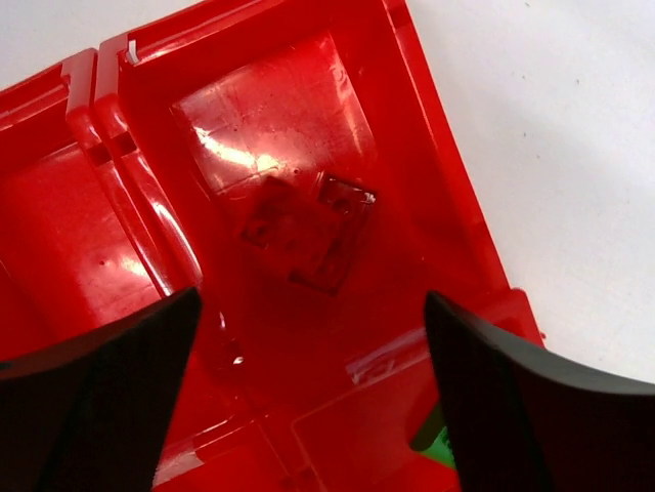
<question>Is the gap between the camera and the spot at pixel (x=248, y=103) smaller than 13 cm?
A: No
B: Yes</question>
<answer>A</answer>
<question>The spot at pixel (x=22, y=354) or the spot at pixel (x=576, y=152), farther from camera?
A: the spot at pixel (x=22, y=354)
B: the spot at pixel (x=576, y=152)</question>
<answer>B</answer>
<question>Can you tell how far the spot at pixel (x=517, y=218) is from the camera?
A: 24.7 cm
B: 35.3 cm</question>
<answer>A</answer>
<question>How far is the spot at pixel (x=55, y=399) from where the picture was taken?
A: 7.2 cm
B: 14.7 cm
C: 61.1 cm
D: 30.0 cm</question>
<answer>A</answer>
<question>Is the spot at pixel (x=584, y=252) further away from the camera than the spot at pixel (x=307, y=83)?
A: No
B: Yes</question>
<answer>B</answer>
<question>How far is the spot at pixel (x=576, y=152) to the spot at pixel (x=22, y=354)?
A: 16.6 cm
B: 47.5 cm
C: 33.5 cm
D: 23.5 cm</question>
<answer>C</answer>
